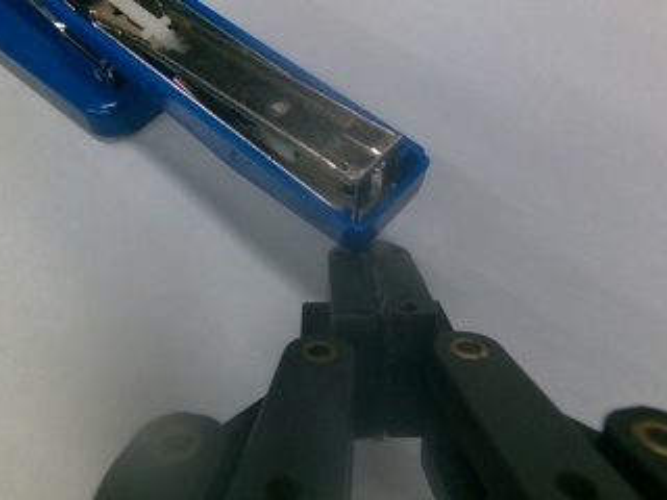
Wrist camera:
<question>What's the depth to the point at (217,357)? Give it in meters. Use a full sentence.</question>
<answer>In camera coordinates, the point at (217,357) has a depth of 0.109 m.</answer>
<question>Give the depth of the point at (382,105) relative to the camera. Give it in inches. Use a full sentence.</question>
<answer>Seen from the camera, the point at (382,105) lies at a depth of 5.5 in.</answer>
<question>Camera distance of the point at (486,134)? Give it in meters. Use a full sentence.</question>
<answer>Measured from the camera, the point at (486,134) is 0.135 m away.</answer>
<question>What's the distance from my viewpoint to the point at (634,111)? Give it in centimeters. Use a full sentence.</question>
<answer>Looking through the camera, the point at (634,111) is about 13.8 cm away.</answer>
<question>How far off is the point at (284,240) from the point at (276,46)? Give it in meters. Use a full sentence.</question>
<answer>Taking depth into account, the point at (276,46) and the point at (284,240) are 0.070 m apart.</answer>
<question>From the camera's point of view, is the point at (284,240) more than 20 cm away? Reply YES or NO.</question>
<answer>NO</answer>
